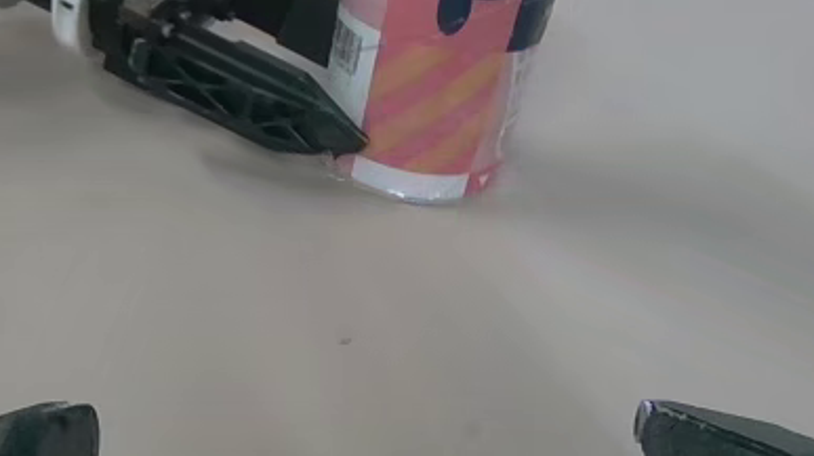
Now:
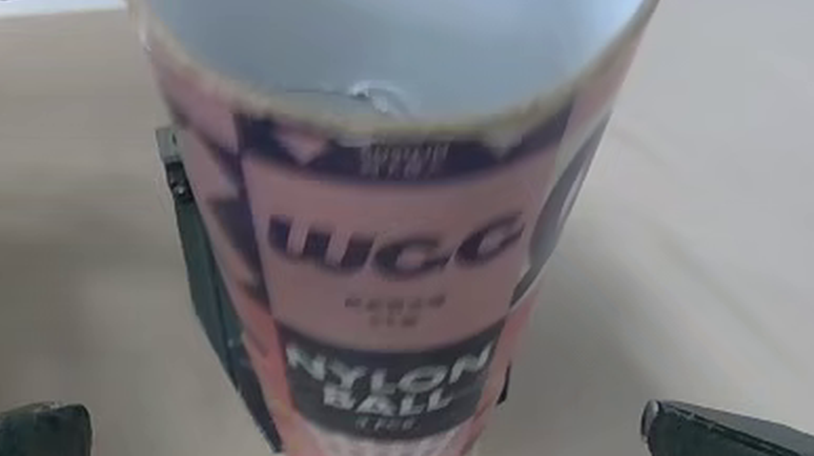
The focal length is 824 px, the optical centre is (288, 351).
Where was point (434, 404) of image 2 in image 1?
moved
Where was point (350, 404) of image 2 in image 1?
moved
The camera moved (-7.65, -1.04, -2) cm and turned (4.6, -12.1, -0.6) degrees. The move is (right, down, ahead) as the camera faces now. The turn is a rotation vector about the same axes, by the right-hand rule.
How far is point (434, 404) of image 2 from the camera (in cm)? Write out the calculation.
In image 1: it moved, so can't triangulate
Depth ≈ 14.6 cm
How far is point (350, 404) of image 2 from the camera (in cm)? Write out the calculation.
In image 1: it moved, so can't triangulate
Depth ≈ 14.6 cm
